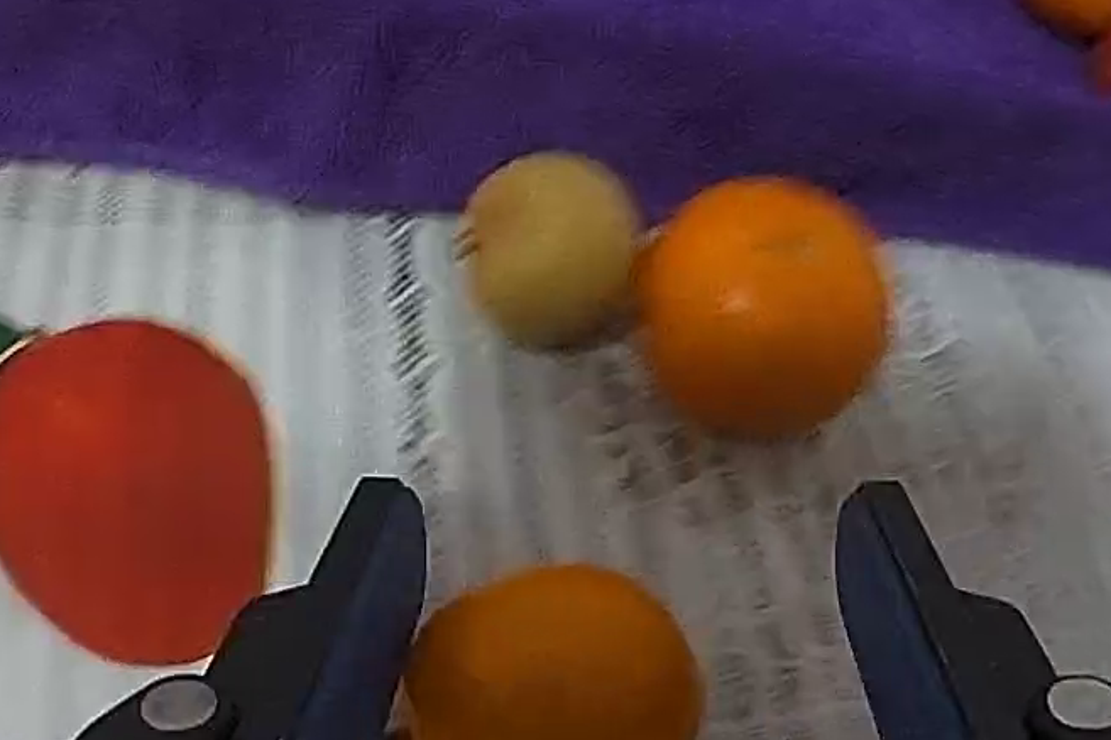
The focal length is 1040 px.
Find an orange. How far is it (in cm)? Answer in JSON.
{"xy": [765, 306], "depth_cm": 14.3}
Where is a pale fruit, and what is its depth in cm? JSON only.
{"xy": [548, 230], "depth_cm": 14.6}
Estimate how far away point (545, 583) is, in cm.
11.1
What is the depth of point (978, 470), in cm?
16.9
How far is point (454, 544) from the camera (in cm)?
13.4
